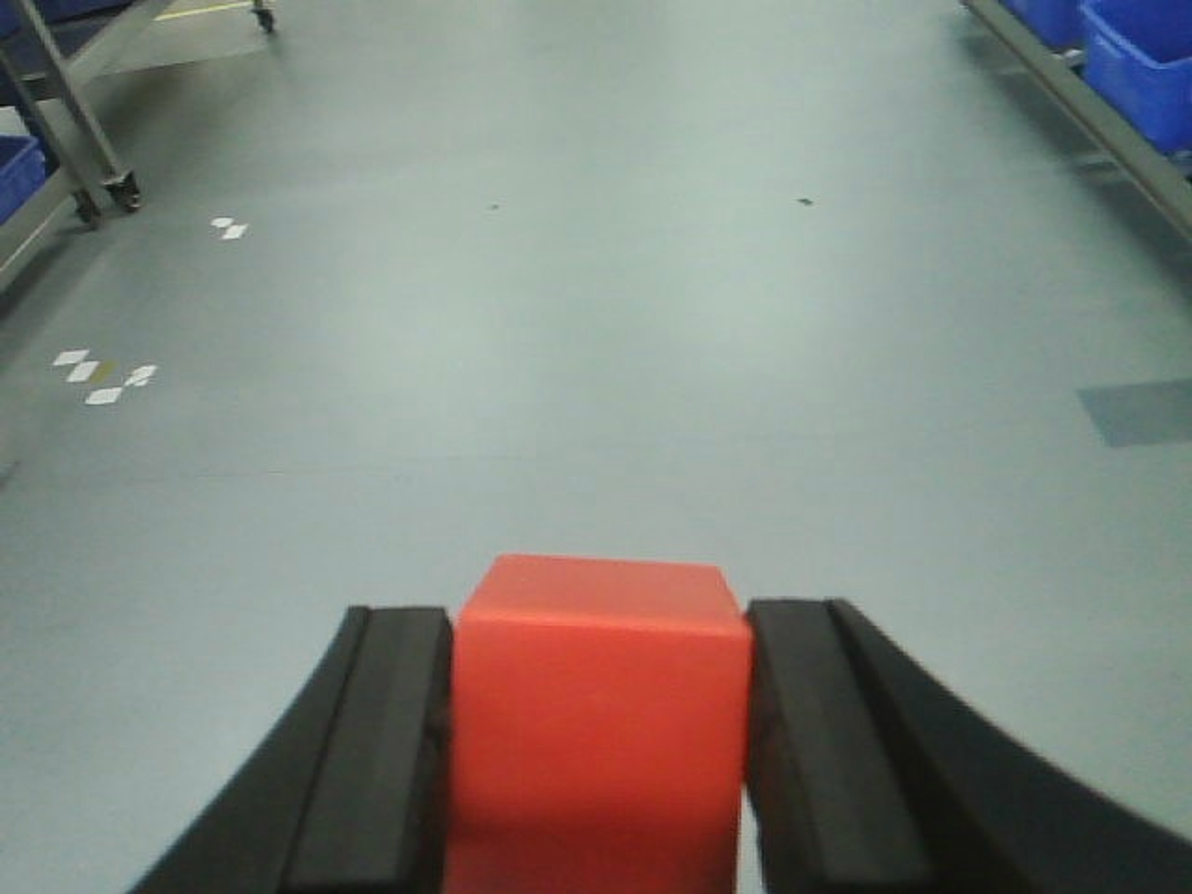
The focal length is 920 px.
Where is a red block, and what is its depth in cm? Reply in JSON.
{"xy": [602, 671], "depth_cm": 10.4}
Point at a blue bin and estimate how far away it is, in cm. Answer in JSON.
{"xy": [1148, 73], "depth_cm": 139.6}
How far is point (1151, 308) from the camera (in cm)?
151.1
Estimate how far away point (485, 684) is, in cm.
10.4
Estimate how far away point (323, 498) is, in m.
1.523
